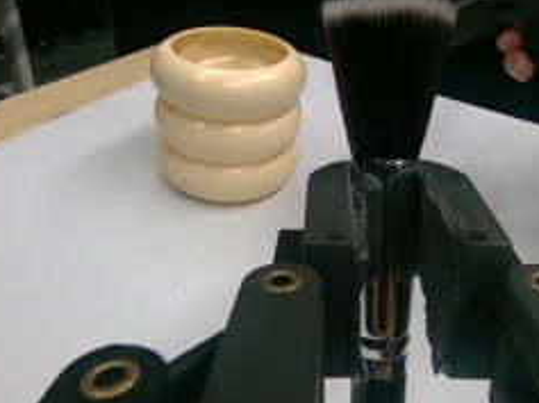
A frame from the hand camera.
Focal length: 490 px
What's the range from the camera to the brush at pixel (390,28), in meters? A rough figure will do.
0.08m

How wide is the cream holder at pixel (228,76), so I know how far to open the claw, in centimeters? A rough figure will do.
10cm

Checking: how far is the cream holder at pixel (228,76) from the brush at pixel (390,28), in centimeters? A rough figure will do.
23cm

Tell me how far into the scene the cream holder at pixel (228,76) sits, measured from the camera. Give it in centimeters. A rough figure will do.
29cm

